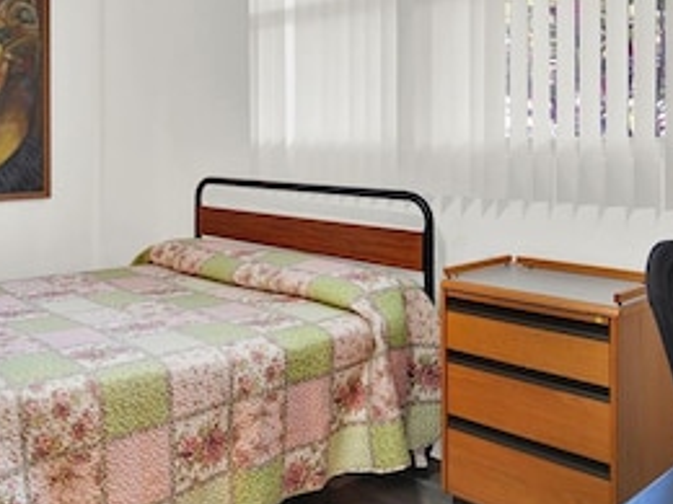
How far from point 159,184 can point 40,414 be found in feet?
8.44

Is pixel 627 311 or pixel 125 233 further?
pixel 125 233

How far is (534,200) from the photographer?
2.88 meters

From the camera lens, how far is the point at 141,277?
3.34 metres

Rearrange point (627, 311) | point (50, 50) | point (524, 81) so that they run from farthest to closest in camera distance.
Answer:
point (50, 50) > point (524, 81) > point (627, 311)

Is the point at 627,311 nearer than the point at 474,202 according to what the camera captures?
Yes

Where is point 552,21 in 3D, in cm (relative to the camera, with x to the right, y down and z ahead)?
(72, -79, 271)

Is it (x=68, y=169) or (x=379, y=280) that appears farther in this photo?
(x=68, y=169)

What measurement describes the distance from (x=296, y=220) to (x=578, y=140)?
1301 mm

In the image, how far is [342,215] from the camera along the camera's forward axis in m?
3.49

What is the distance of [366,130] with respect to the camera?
3.33m

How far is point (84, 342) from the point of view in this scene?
2321 mm

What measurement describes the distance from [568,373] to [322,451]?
0.80m

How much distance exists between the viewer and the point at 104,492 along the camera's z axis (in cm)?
206

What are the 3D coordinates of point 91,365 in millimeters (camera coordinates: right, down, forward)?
(-683, 316, 2109)

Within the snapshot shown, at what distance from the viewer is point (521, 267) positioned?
9.64 feet

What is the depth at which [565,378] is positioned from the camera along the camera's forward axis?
2.44 m

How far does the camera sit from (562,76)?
2.72 m

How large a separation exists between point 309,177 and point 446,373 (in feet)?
4.02

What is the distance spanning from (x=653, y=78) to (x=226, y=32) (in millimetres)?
2140

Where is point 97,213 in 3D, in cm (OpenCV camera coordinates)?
(-133, -21, 410)

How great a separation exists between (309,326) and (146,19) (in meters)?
2.39

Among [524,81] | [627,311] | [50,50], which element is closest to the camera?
[627,311]
